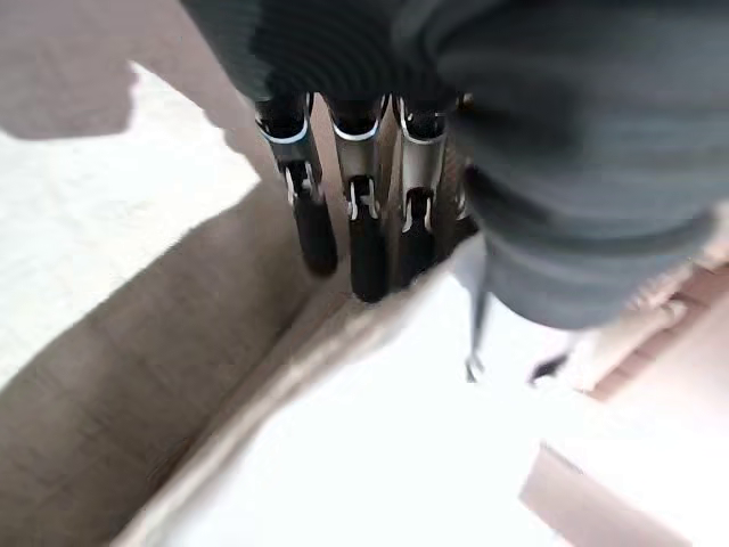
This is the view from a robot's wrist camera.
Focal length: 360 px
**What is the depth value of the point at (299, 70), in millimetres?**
67 millimetres

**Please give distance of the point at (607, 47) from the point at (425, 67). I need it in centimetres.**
3.0 centimetres

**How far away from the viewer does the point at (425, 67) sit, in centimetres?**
6.0 centimetres

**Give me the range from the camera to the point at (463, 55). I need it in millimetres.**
50 millimetres

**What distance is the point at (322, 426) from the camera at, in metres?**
0.100 metres

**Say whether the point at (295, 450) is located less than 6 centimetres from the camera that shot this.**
no

